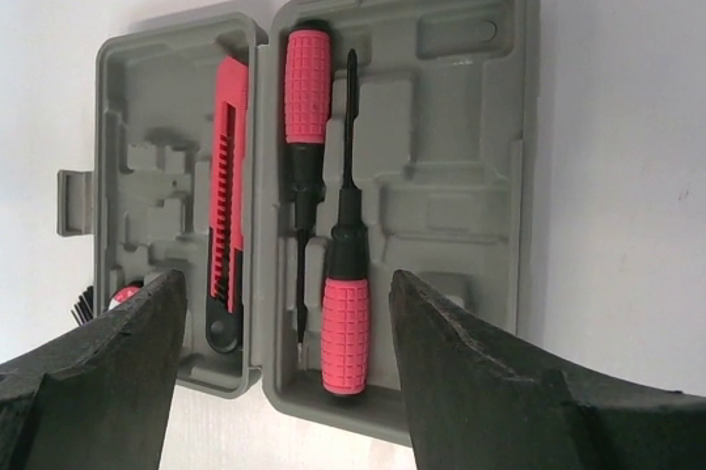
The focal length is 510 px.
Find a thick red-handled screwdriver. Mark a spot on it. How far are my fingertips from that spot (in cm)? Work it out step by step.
Where the fingertips would meet: at (287, 279), depth: about 14.9 cm
Thick red-handled screwdriver: at (346, 287), depth: about 23.2 cm
Forward = object depth - fingertip depth = 23.2 - 14.9 = 8.3 cm
Right of the fingertips: about 2.6 cm
Down from the fingertips: about 1.3 cm
Total distance = sqrt(forward^2 + right^2 + down^2) = sqrt(8.3^2 + 2.6^2 + 1.3^2) = 8.8 cm
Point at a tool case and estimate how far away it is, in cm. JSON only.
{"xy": [444, 42], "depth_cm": 21.7}
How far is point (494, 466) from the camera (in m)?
0.07
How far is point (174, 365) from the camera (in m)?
0.13
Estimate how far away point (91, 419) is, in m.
0.08
